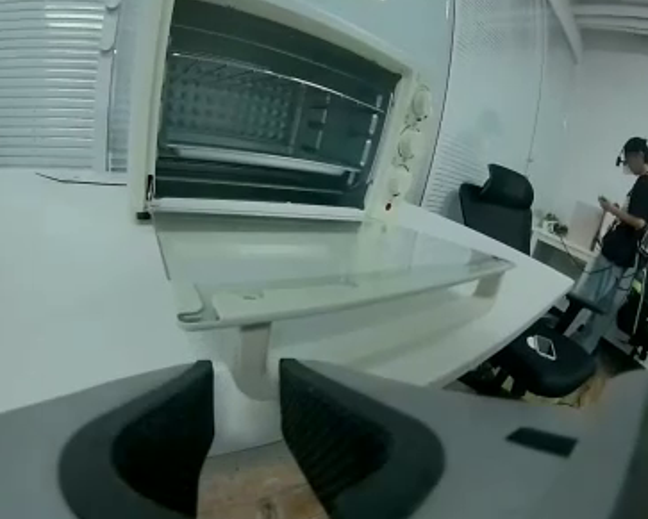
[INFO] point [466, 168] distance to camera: 1.156 metres
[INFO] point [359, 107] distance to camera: 0.410 metres
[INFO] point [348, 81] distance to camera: 0.372 metres
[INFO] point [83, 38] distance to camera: 0.291 metres
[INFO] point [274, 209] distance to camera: 0.319 metres
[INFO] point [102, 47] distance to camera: 0.320 metres
